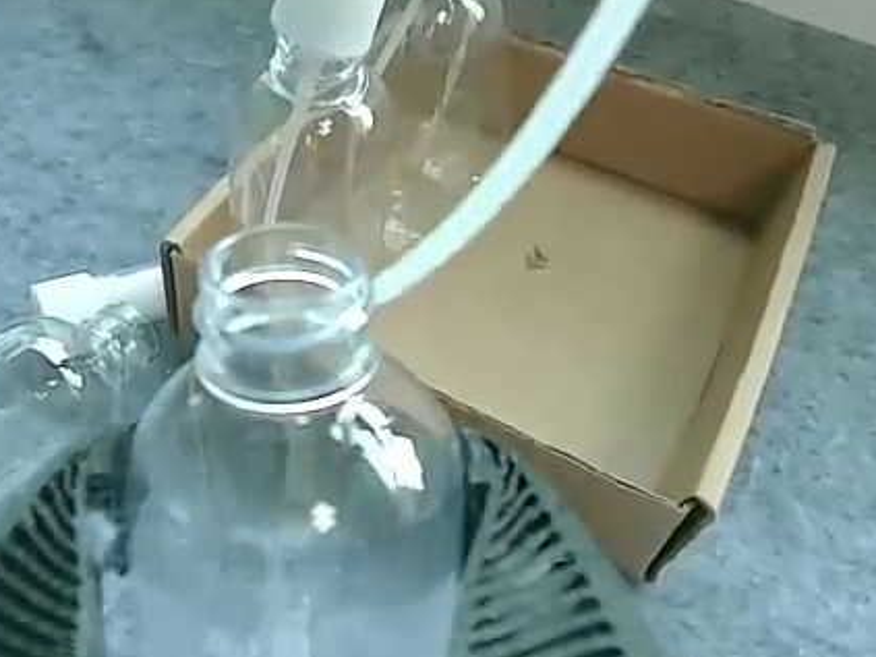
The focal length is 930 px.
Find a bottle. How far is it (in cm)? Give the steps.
Position in the image: (295, 500)
Edge pixels: (129, 497), (462, 497)
Apparent size = 462 − 129 = 333 px
Physical size ≈ 4.0 cm
Depth = focal length × physical size ÷ apparent size = 930 × 4.0 ÷ 333 = 11.2 cm
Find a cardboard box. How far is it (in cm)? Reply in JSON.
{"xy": [603, 330], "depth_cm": 29.1}
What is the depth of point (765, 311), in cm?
24.5
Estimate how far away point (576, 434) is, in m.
0.264
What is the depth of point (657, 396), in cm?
27.4
